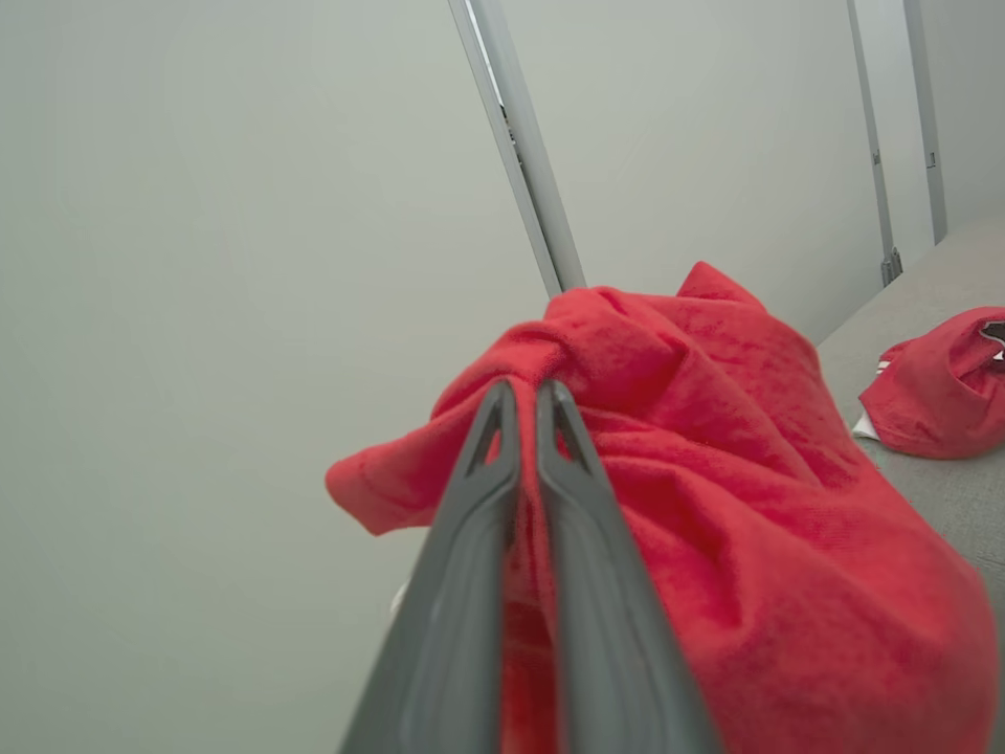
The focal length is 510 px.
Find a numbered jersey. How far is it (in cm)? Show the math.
Location: (981, 381)
Edges: (961, 313), (992, 448)
Size in the image = √((992 − 961)² + (448 − 313)²) = 139 px
Real size ≈ 11.3 cm
Depth = focal length × real size ÷ size in the image = 510 × 11.3 ÷ 139 = 41.5 cm
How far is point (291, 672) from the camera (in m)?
0.58
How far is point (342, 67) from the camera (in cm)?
56.8
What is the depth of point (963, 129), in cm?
111.1
